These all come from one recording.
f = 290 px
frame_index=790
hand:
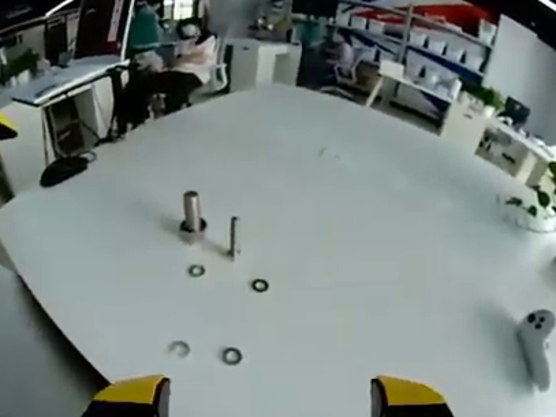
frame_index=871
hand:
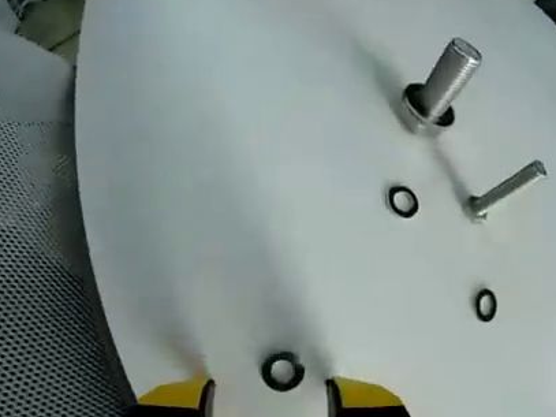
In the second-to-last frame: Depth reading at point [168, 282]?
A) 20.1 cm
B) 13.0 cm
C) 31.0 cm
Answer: C
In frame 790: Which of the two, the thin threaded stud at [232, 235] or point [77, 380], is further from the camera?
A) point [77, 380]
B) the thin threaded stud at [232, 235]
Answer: B
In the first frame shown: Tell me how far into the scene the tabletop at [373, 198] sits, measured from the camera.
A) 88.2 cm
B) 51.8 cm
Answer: B
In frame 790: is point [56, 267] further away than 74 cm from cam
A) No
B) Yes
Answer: A
